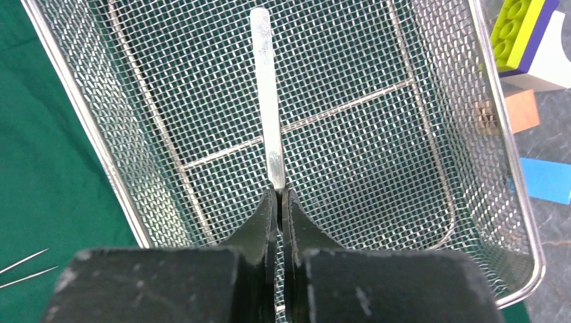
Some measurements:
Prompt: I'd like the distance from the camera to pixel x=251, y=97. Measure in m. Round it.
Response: It's 0.24 m away.

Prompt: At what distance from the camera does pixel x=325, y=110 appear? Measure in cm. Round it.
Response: 25 cm from the camera.

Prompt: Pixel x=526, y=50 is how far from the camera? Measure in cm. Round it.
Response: 22 cm, roughly.

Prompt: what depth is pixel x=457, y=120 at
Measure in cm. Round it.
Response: Roughly 25 cm from the viewpoint.

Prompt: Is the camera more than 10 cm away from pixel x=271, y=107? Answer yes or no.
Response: Yes

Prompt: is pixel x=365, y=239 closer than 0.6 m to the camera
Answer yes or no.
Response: Yes

